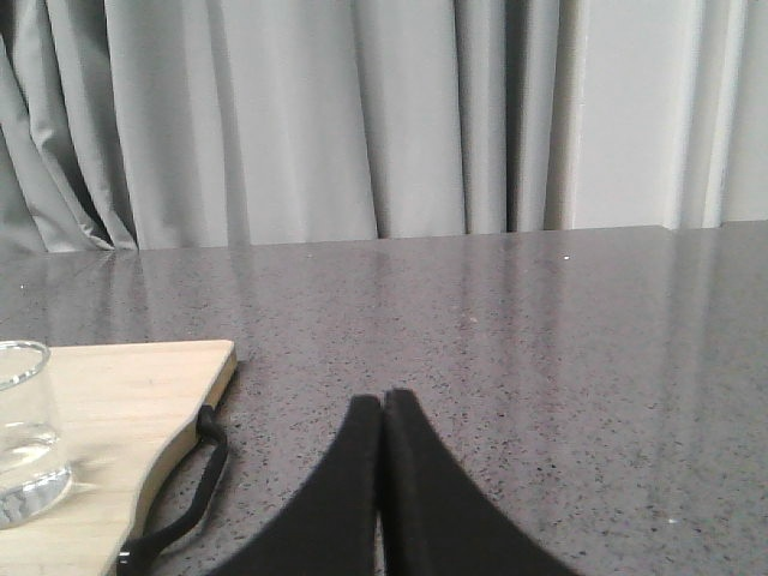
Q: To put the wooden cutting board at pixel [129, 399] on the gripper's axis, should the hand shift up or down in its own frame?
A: Down.
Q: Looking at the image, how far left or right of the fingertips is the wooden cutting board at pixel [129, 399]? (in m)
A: Left by 0.143 m.
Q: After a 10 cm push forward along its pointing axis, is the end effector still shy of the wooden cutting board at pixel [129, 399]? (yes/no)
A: Yes.
